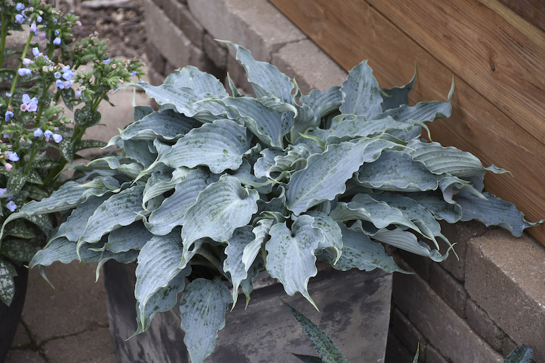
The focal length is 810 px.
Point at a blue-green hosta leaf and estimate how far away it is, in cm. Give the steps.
Pixel: (329, 174)
Opposite edges: (288, 202), (377, 138)
Size in pixels = √((377 - 288)² + (202 - 138)²) = 110 px
Actual size ≈ 16.7 cm
Depth = focal length × actual size / size in pixels = 810 × 16.7 / 110 = 123.0 cm
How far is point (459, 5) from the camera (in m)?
1.375
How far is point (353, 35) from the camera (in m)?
1.690
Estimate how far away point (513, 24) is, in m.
1.278
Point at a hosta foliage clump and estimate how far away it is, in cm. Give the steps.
Pixel: (264, 190)
Opposite edges: (15, 214), (501, 169)
Size in pixels = √((501 - 15)² + (214 - 169)²) = 488 px
Actual size ≈ 77.2 cm
Depth = focal length × actual size / size in pixels = 810 × 77.2 / 488 = 128.1 cm
